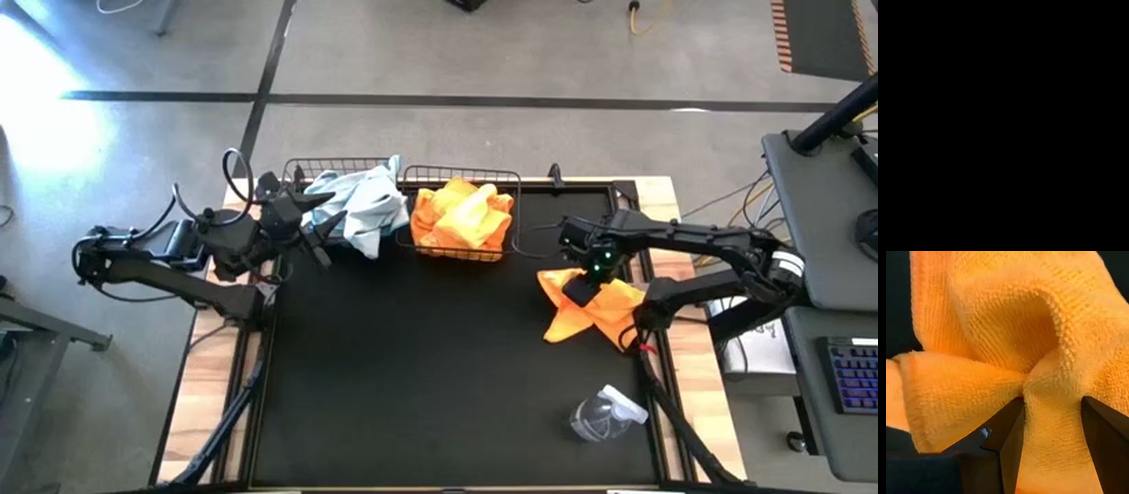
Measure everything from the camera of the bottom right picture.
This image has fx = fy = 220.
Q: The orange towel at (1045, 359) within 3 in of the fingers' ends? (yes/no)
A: Yes
